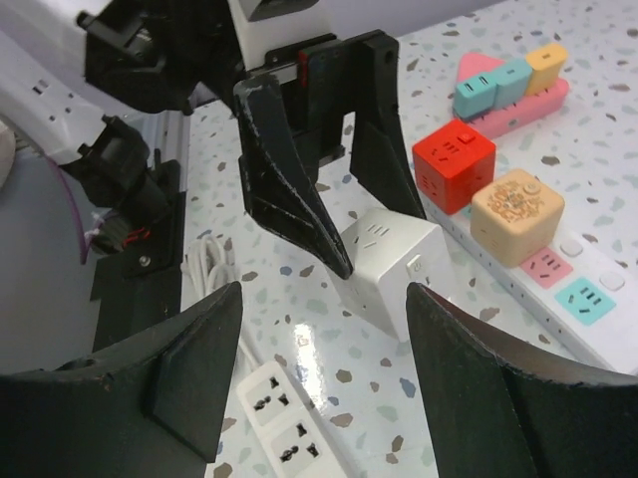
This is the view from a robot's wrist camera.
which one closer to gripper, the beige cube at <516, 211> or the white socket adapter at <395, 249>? the white socket adapter
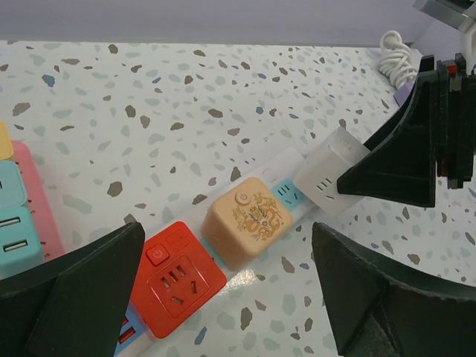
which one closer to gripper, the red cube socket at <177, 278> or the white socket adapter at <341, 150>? the red cube socket
